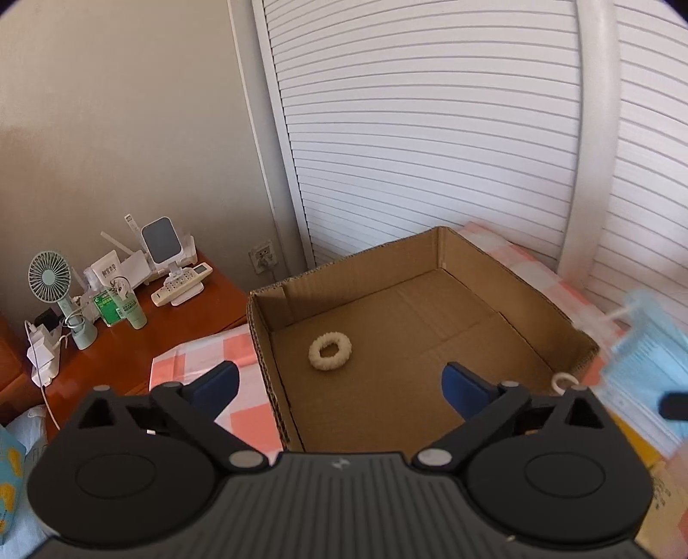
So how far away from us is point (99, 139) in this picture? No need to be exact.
Approx. 53 centimeters.
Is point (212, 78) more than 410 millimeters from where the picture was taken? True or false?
True.
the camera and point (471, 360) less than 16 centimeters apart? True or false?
False.
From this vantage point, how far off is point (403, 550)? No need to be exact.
Approx. 4 centimeters.
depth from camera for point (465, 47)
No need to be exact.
Approx. 35 centimeters.
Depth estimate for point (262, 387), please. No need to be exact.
Approx. 32 centimeters.
